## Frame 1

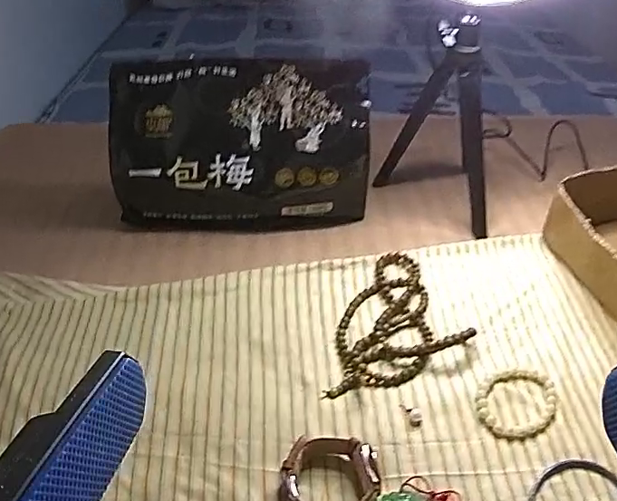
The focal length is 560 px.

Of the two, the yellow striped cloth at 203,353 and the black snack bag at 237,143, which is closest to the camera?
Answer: The yellow striped cloth.
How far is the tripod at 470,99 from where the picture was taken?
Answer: About 47.4 centimeters.
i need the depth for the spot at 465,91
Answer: About 47.2 centimeters.
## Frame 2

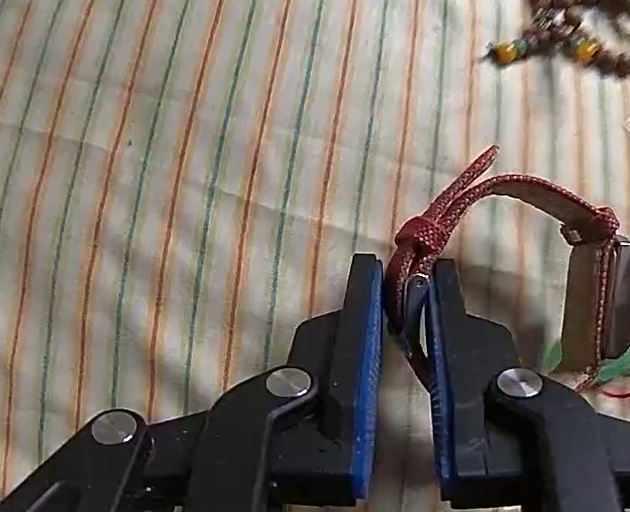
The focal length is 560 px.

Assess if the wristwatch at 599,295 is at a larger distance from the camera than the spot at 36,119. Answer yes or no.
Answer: No.
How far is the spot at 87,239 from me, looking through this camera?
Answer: About 13.4 centimeters.
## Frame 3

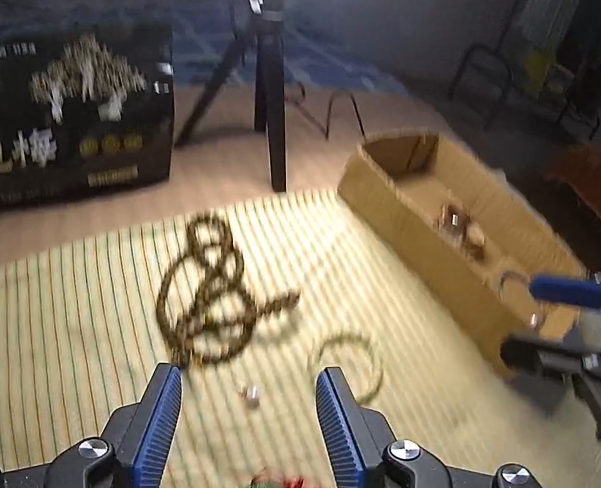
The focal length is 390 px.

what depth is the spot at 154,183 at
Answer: About 35.2 centimeters.
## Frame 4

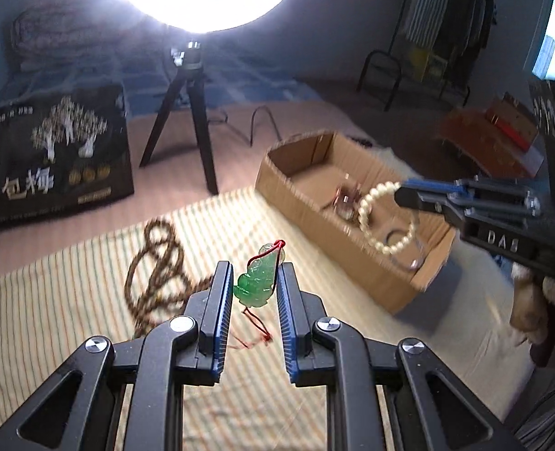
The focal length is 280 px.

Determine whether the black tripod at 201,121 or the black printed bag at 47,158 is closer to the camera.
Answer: The black printed bag.
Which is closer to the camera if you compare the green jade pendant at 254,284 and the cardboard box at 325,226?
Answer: The green jade pendant.
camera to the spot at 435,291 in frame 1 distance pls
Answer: About 45.0 centimeters.
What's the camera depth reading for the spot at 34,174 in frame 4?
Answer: About 23.5 centimeters.
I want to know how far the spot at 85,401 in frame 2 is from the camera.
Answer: About 13.1 centimeters.
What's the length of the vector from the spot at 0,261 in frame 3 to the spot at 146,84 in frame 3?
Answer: About 19.2 centimeters.
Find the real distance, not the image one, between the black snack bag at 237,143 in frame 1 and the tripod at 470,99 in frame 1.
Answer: About 21.2 centimeters.
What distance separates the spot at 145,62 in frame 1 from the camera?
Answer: About 45.9 centimeters.
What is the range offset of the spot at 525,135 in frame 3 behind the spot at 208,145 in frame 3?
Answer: About 157.6 centimeters.
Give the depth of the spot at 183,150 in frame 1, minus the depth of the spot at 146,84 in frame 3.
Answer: 18.3 centimeters.
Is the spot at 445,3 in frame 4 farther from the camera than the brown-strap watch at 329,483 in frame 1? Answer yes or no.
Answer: Yes.
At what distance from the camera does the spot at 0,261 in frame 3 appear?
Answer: About 24.0 centimeters.
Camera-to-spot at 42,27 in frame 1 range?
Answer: About 73.0 centimeters.
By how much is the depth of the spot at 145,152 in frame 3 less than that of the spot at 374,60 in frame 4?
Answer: 142.4 centimeters.
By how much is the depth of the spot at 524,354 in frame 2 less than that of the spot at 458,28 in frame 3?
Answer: 171.5 centimeters.
